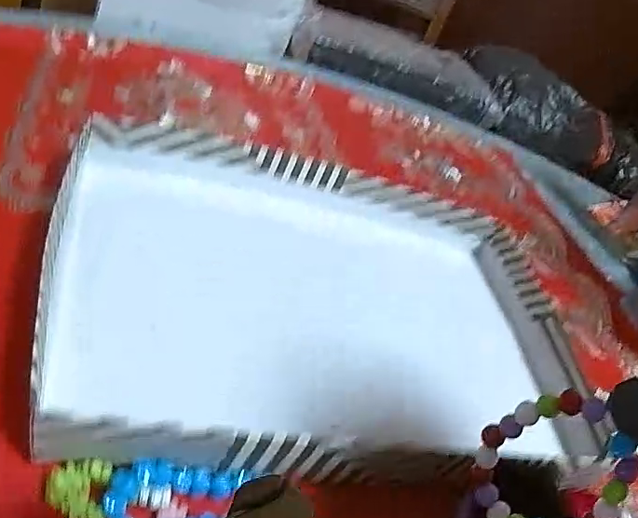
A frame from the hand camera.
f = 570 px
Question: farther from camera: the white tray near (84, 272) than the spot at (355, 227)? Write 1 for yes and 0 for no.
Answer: 0

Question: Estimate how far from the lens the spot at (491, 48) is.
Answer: 96.6 cm

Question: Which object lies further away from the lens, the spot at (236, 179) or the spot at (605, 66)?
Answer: The spot at (605, 66)

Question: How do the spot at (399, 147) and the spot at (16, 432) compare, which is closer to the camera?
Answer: The spot at (16, 432)

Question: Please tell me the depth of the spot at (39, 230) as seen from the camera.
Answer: 30.0 cm

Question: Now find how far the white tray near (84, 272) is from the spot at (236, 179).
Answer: 14.0 cm

